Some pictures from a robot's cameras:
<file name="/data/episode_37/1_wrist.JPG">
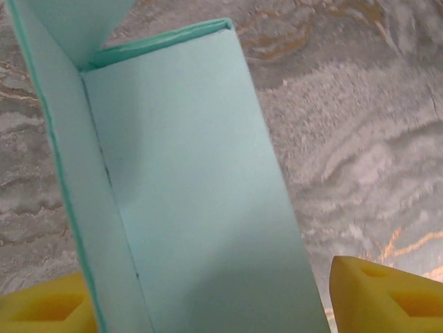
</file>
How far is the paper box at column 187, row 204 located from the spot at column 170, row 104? Roughly 2.4 centimeters in a straight line.
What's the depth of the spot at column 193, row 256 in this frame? 7.7 centimeters.
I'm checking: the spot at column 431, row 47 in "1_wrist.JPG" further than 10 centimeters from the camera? Yes
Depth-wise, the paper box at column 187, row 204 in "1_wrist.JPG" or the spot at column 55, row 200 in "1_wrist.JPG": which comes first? The paper box at column 187, row 204 in "1_wrist.JPG".
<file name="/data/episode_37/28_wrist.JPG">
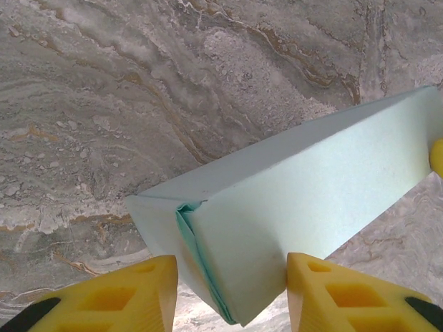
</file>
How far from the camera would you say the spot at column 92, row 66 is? Maybe 16.5 centimeters.
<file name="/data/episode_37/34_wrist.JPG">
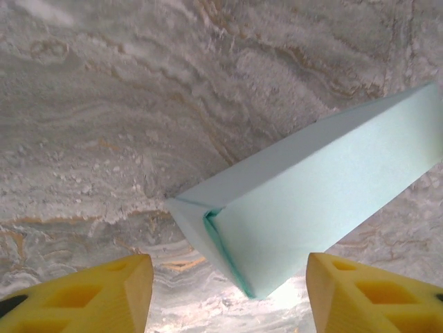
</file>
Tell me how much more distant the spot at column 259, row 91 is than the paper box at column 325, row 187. Estimated 11.0 centimeters.
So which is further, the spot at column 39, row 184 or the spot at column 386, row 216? Farther: the spot at column 386, row 216
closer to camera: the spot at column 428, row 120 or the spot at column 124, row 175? Going with the spot at column 428, row 120.
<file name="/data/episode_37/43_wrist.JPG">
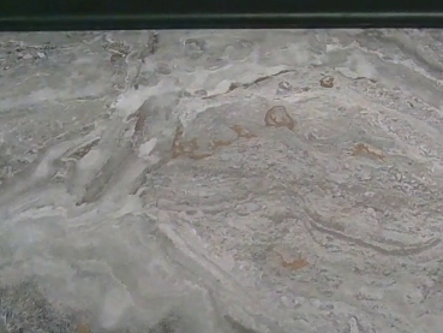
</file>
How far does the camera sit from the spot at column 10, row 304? The camera is 17.3 centimeters from the spot at column 10, row 304.
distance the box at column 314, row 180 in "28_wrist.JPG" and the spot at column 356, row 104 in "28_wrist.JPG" Estimated: 20.6 centimeters.
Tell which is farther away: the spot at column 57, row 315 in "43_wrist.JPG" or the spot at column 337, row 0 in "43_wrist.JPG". The spot at column 337, row 0 in "43_wrist.JPG" sits farther back.
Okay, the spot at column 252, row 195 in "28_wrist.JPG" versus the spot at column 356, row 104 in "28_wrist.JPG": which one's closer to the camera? The spot at column 252, row 195 in "28_wrist.JPG" is closer.
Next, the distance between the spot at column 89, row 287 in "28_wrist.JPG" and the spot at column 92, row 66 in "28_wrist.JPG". Just about 13.7 centimeters.
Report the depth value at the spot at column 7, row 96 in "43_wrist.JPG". Roughly 24.8 centimeters.
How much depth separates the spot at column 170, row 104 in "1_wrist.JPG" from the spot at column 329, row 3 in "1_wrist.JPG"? 9.4 centimeters farther.
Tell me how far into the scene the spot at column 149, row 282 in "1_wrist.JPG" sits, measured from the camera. About 7.6 centimeters from the camera.
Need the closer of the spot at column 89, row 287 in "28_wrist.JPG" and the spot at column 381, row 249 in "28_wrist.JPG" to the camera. That's the spot at column 89, row 287 in "28_wrist.JPG".
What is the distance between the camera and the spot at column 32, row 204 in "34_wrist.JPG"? Around 16.9 centimeters.
